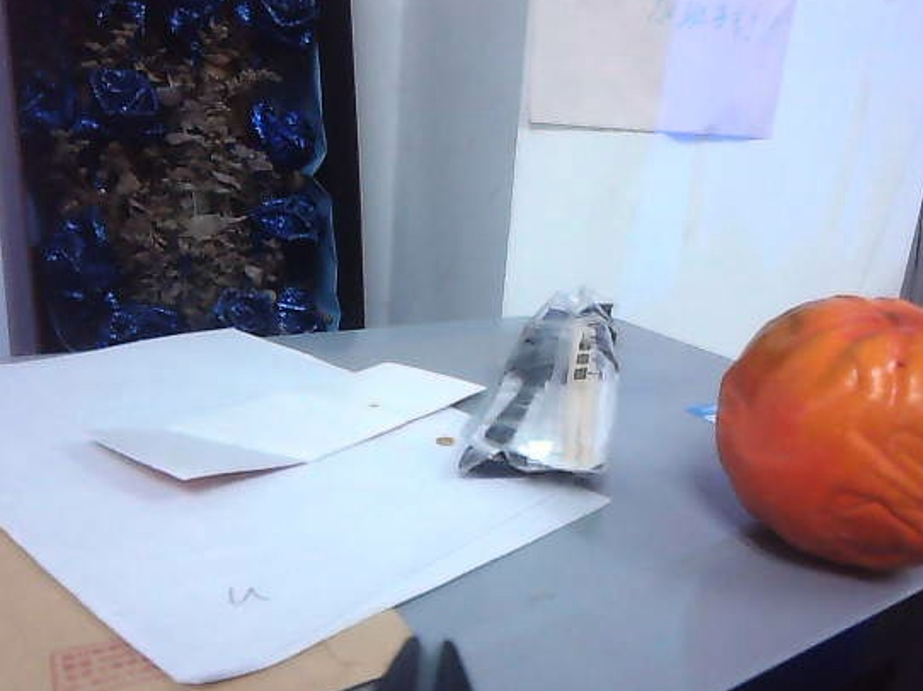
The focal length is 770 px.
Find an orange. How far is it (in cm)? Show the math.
Position in the image: (871, 431)
Opposite edges: (855, 569), (875, 298)
Size in pixels = √((875 - 855)² + (569 - 298)²) = 272 px
Physical size ≈ 7.3 cm
Distance = focal length · physical size / size in pixels = 770 · 7.3 / 272 = 20.7 cm
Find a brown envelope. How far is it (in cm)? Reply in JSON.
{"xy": [46, 649], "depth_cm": 15.1}
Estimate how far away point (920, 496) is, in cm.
18.8
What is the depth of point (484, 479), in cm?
24.3
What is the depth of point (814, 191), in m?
0.797
